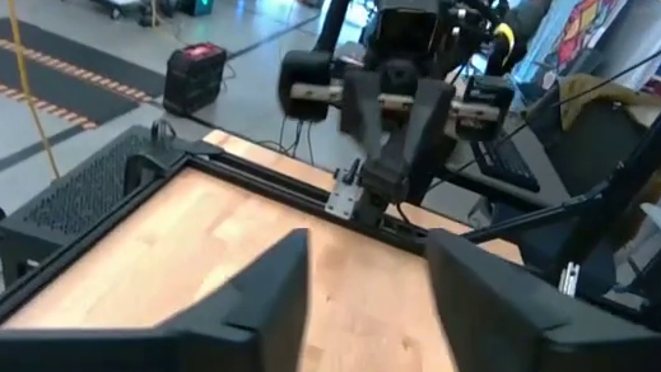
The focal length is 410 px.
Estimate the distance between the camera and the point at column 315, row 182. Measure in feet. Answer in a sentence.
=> In this image, the depth of the point at column 315, row 182 is roughly 2.9 ft.
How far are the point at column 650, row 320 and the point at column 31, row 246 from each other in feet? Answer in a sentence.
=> Between the point at column 650, row 320 and the point at column 31, row 246, the distance is 4.2 ft.
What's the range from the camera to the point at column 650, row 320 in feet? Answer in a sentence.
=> Judging by eye, the point at column 650, row 320 is 2.6 ft from the camera.
